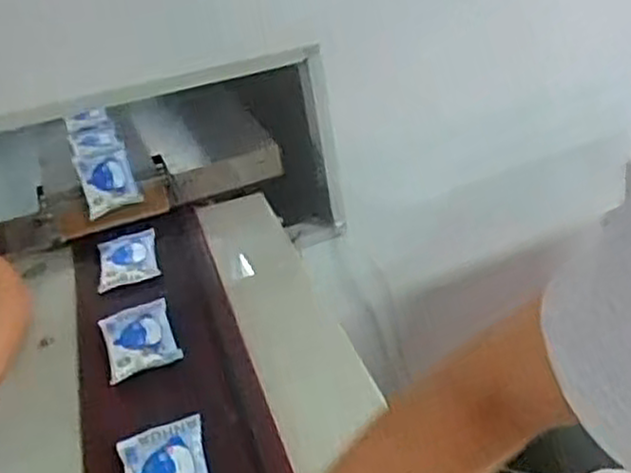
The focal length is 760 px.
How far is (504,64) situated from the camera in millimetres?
1384

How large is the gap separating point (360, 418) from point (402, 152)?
589 mm

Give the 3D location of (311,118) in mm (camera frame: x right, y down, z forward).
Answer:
(-7, -191, 1225)

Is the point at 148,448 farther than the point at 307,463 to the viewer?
No

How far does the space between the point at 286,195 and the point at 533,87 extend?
53.5 cm

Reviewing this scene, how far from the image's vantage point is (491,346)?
1.467 feet

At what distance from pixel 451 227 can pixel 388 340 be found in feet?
0.91

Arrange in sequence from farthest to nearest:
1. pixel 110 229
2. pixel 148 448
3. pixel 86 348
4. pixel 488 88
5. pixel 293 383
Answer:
pixel 293 383 → pixel 488 88 → pixel 110 229 → pixel 86 348 → pixel 148 448

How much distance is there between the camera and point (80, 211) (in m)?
1.23

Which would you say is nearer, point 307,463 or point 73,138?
point 73,138

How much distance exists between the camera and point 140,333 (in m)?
0.99

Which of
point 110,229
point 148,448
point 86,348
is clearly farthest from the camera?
point 110,229

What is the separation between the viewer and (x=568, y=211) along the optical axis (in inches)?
65.03

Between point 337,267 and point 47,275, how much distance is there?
0.54 m

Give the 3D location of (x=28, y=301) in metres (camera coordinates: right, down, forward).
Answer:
(-0.404, 0.092, 1.089)

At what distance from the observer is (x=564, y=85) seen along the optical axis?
1.50 m

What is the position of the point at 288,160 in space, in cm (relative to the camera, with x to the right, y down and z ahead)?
(-4.6, -13.0, 131.1)

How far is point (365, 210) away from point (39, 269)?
22.07 inches

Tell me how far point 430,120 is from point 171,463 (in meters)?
0.80

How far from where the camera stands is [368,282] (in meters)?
1.51

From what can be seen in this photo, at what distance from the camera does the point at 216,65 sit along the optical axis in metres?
1.19

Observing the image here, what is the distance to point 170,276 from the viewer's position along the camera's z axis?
1.11 m

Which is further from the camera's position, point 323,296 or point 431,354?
point 431,354
